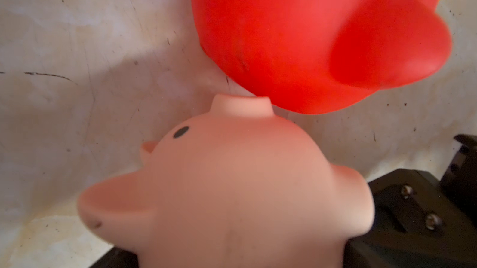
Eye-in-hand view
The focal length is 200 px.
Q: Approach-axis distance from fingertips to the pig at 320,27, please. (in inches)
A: The along-axis distance from the fingertips to the pig at 320,27 works out to 0.5 inches.
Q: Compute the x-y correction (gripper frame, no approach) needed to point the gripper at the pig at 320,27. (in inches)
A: Aligning the claw with the pig at 320,27 in the gripper's frame takes 1.1 inches to the right and 3.4 inches up.
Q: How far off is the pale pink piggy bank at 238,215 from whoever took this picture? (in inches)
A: From where the picture was taken, the pale pink piggy bank at 238,215 is about 2.6 inches away.
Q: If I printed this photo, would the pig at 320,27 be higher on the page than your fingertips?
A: Yes.
